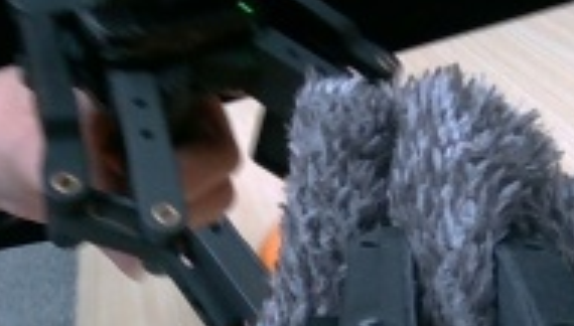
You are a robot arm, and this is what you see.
Q1. Give me the depth of the spot at pixel (527, 249). Use millimeters. Digits only.
A1. 84

Q2. I wonder if the spot at pixel (134, 49) is further away from the camera than the spot at pixel (560, 16). (yes/no)
A2. no

Q3. What's the camera depth reading for the spot at pixel (92, 46)? Use millimeters. Digits only.
A3. 183

Q4. How long would a straight line from the spot at pixel (572, 64) to the spot at pixel (92, 46) be? Use millimeters. Digits only.
A4. 401

